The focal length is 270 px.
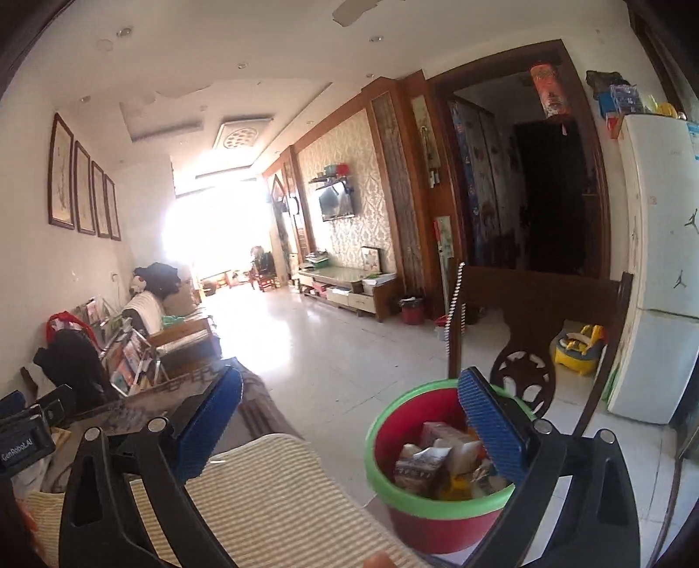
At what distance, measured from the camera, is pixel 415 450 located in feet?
1.057

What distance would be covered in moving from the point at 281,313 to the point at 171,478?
140.80 inches

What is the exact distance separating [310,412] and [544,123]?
4220mm

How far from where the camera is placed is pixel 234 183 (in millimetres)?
4755

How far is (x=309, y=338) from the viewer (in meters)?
2.625

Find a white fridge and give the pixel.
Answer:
[655, 262]

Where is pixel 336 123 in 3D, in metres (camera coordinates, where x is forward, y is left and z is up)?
(2.785, 0.166, 2.074)

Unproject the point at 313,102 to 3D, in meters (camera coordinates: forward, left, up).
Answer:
(2.396, 0.407, 2.126)

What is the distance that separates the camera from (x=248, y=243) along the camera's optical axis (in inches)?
200.07

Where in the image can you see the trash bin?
[441, 498]

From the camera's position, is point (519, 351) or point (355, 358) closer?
point (519, 351)

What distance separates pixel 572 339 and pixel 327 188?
10.240ft

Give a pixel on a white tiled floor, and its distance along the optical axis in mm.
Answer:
[332, 350], 2314 mm

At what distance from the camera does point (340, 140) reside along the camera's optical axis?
2.884m

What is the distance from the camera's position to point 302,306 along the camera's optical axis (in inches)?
144.10

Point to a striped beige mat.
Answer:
(271, 494)

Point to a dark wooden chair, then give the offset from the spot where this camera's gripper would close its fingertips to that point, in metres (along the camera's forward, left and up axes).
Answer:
(538, 306), offset (0.307, -0.370, 0.013)

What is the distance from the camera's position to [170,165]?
103.98 inches

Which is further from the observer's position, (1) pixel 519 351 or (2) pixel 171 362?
(2) pixel 171 362

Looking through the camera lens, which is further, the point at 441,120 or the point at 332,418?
the point at 441,120

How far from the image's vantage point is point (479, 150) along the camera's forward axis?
7.047 feet

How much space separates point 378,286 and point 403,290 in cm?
29.0
